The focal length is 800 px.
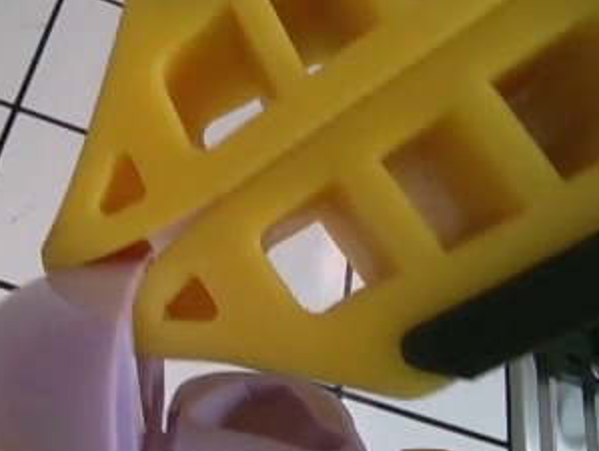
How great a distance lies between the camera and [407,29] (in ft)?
0.225

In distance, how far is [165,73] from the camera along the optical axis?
77 millimetres

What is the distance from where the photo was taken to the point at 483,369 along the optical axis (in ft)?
0.232

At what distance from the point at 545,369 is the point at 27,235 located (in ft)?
0.972

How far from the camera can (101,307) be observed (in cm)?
6.9

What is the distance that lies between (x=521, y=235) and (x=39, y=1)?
1.417ft

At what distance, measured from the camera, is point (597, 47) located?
2.68 inches

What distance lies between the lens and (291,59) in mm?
72

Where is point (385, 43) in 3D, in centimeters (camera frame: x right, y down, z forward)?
(0.7, -1.6, 6.9)

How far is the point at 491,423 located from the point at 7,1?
35.5 centimetres

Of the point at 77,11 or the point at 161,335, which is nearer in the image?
the point at 161,335

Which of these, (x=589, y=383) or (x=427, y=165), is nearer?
(x=427, y=165)

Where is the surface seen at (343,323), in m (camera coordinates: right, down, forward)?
(0.004, 0.009, 0.074)

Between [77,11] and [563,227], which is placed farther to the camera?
[77,11]

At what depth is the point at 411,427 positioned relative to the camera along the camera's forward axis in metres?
0.418

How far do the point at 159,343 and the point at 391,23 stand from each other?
0.038 m

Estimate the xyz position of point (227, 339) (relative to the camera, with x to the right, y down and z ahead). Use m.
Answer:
(-0.007, 0.011, 0.077)

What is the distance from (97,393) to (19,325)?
0.012m

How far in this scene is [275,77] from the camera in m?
0.073

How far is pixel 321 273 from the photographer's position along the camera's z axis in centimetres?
43.8
